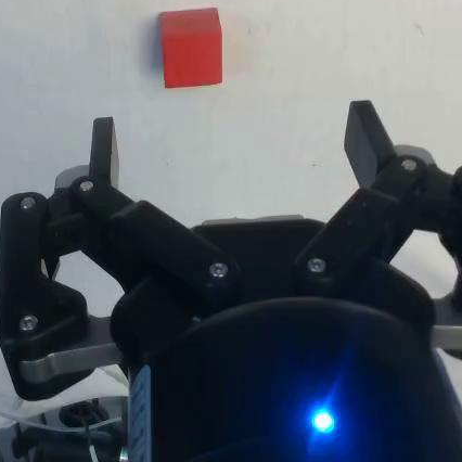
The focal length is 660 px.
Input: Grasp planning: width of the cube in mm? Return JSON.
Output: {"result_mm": 49}
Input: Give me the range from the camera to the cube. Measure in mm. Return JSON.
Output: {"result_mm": 544}
